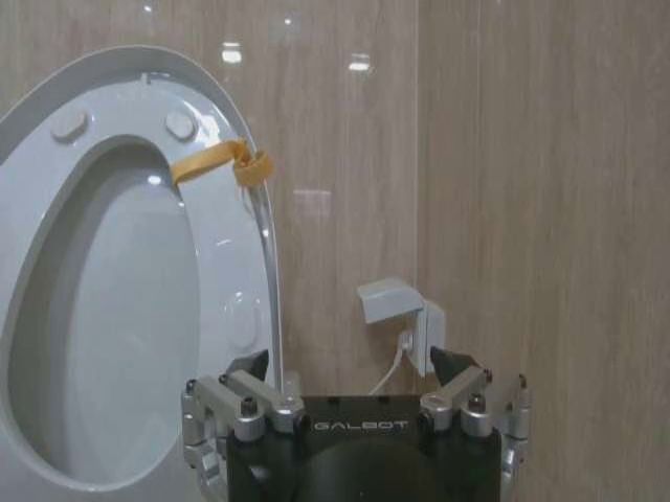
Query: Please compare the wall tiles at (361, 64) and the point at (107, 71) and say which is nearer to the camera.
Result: point at (107, 71)
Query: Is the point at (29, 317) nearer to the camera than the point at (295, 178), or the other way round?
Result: point at (29, 317)
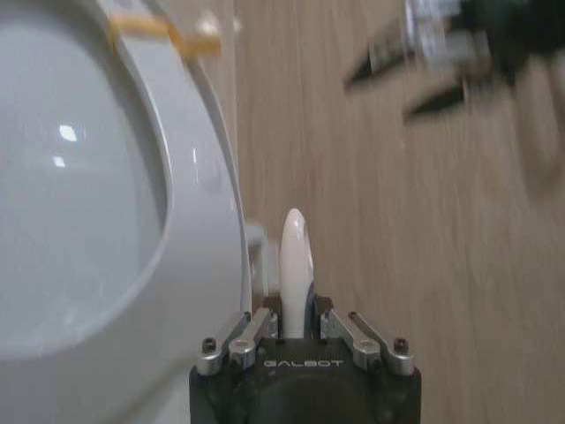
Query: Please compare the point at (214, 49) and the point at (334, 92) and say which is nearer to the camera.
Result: point at (214, 49)
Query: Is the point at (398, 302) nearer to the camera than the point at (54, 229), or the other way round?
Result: point at (54, 229)
